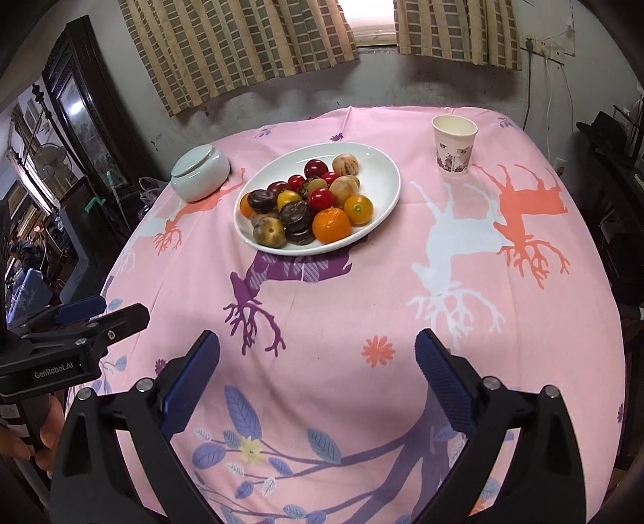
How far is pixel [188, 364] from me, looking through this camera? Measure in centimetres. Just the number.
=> 8.0
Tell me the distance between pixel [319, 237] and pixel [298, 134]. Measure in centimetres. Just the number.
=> 35.2
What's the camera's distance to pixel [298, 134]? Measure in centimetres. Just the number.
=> 51.9
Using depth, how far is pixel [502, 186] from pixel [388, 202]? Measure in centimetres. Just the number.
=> 19.6
